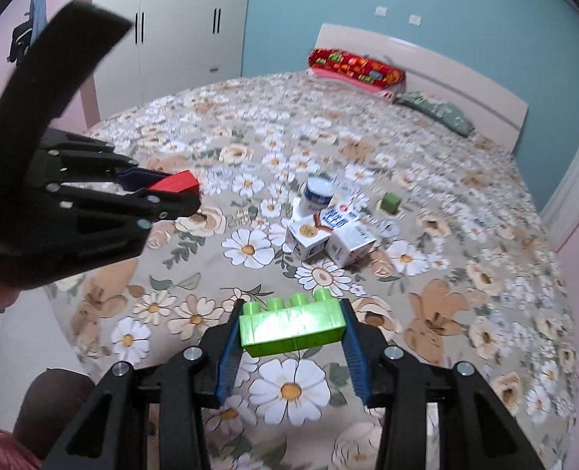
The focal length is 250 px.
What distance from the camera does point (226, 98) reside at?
0.975 metres

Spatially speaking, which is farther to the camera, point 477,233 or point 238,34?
point 238,34

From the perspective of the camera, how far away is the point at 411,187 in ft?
1.852

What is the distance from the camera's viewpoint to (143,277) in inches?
11.70

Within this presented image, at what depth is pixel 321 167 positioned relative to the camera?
0.560 metres

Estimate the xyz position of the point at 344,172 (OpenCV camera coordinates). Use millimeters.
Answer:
(130, -149, 569)

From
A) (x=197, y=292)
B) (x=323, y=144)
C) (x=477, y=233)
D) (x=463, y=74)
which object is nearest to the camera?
(x=197, y=292)

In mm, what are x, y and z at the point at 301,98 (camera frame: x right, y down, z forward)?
(55, -664, 1078)

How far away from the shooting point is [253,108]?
2.888 ft

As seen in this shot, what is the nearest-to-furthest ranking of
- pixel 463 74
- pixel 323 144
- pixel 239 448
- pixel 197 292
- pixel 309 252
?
pixel 239 448, pixel 197 292, pixel 309 252, pixel 323 144, pixel 463 74

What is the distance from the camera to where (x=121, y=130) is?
26.23 inches

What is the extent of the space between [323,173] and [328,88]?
1.107m

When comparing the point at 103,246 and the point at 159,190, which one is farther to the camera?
the point at 159,190

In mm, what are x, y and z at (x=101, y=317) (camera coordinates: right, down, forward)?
(-256, 109, 254)

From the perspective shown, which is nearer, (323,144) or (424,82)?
(323,144)

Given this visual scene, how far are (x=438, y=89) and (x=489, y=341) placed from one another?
182.9 centimetres

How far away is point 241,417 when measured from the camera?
200mm

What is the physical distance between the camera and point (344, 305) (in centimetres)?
10.2

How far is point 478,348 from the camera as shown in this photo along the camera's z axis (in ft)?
0.873

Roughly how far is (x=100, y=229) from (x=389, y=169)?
2.154 ft

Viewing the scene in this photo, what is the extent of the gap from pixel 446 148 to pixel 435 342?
38.09 inches

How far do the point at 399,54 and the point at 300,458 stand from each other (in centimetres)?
218.1

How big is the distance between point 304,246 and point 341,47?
2.039m
